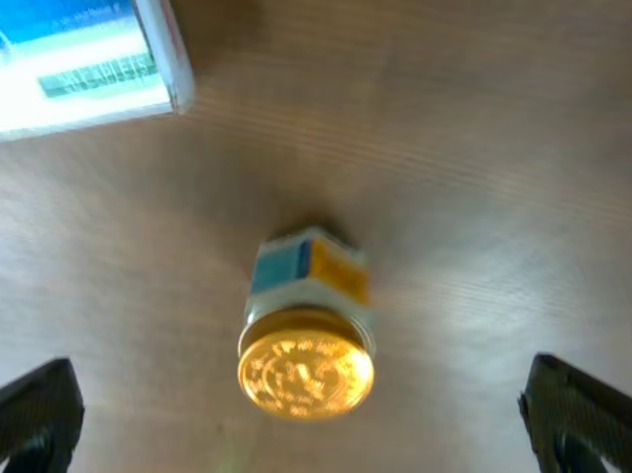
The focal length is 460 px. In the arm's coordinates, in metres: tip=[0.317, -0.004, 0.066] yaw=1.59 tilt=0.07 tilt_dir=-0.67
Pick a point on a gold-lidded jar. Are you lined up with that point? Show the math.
Gold-lidded jar: pixel (307, 340)
Spot straight below the gripper: (315, 204)
Error right in the picture: about 0.000 m
Error up in the picture: about -0.016 m
Picture right, in the arm's axes = (cos(yaw), sin(yaw)) = (cos(1.59), sin(1.59)) = (-0.019, 1.000)
Picture up, in the arm's axes = (-sin(yaw), cos(yaw)) = (-1.000, -0.019)
Move = error right * picture right + error up * picture up = 0.000 * (-0.019, 1.000) + (-0.016) * (-1.000, -0.019) = (0.016, 0.000) m
New position = tip + move = (0.317, -0.004) + (0.016, 0.000) = (0.333, -0.004) m
Length of the move = sqrt(0.016^2 + 0.000^2) = 0.016 m
Lined up (within 0.02 m)? 0.016 < 0.02, so yes
